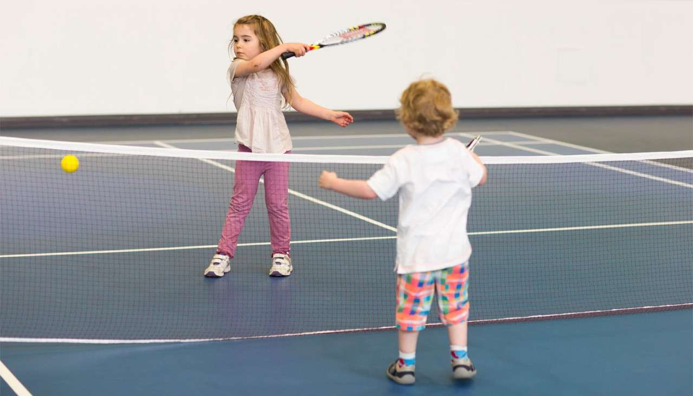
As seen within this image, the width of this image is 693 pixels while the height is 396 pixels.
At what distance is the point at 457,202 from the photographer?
659 cm

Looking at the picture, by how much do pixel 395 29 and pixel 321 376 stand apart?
877 inches

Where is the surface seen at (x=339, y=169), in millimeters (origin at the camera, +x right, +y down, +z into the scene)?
(-63, -261, 16181)

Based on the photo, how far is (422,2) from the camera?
29068 mm

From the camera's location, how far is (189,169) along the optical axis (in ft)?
58.9

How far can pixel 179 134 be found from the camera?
24.6m

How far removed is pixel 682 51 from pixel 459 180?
26257 mm

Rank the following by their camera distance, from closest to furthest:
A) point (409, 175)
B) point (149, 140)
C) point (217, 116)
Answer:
point (409, 175) → point (149, 140) → point (217, 116)

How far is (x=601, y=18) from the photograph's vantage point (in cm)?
3077

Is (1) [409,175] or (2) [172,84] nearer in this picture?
(1) [409,175]

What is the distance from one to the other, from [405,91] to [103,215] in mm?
7237

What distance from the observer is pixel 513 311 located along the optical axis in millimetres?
8779

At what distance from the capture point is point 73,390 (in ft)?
21.8

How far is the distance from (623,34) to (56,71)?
10678 mm

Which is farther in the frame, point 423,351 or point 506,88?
point 506,88

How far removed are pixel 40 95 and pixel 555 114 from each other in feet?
31.5

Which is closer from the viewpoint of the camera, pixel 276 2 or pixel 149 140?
pixel 149 140

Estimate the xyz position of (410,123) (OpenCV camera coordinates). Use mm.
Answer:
(234, -273, 6420)

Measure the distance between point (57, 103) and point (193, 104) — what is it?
2354 millimetres

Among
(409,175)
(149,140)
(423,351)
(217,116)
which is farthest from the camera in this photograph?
(217,116)

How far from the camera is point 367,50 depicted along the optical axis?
94.9 ft

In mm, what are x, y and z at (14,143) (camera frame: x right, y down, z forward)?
(-1520, -251, 7990)

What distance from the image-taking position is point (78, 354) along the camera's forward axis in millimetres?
7472
